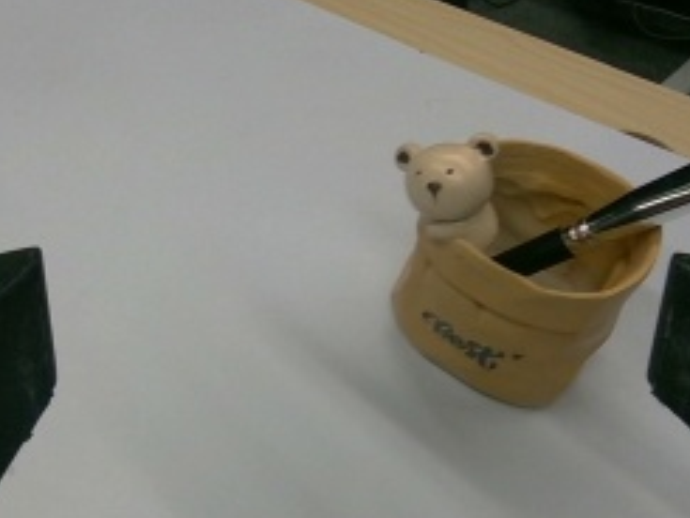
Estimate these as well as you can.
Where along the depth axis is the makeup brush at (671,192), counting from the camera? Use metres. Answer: 0.197
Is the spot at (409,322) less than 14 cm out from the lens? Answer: No
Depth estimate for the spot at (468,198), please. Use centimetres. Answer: 19.5
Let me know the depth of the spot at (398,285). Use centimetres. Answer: 25.9
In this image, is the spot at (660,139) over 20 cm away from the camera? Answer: Yes
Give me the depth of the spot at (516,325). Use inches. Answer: 8.2
